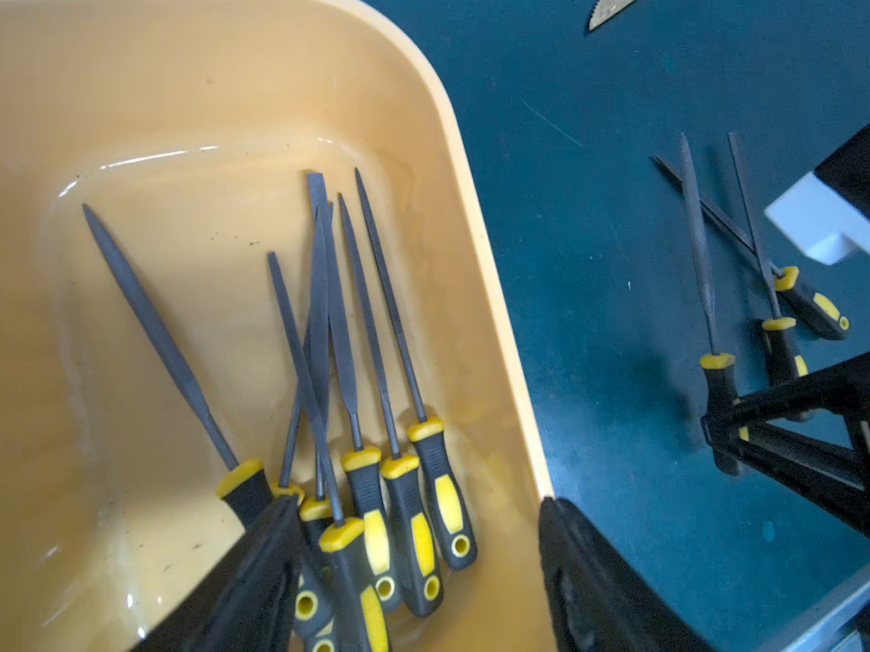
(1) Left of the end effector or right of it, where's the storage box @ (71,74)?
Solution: left
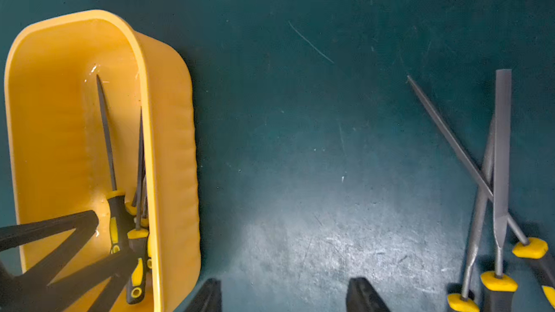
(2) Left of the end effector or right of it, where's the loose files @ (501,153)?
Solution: right
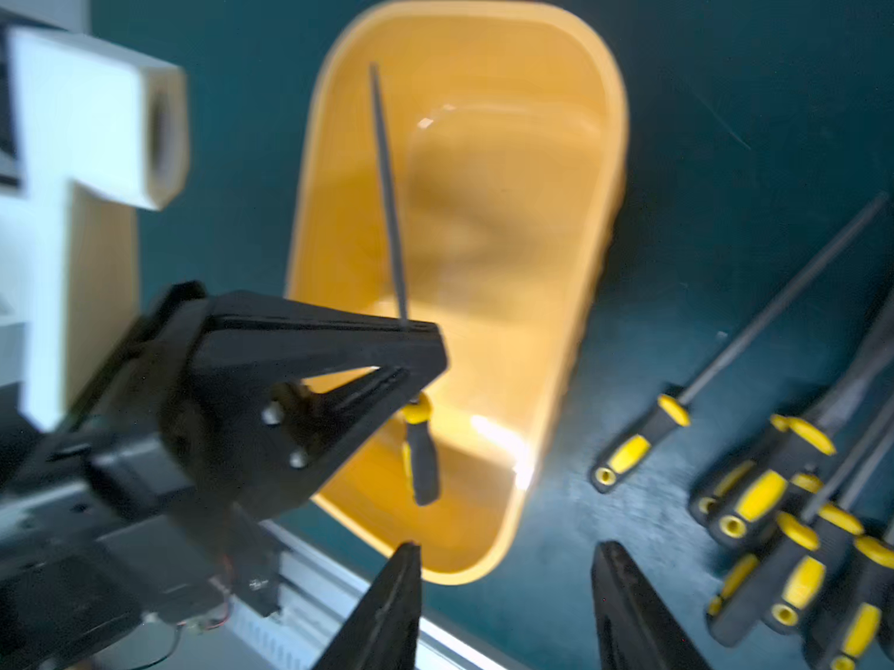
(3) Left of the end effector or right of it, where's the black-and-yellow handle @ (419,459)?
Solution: left
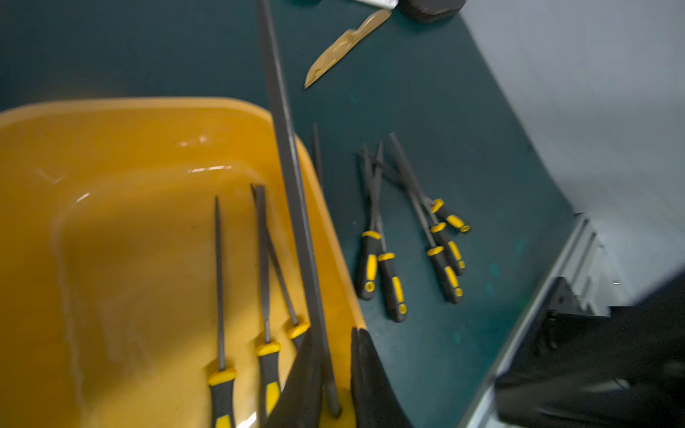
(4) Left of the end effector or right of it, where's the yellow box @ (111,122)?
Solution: left
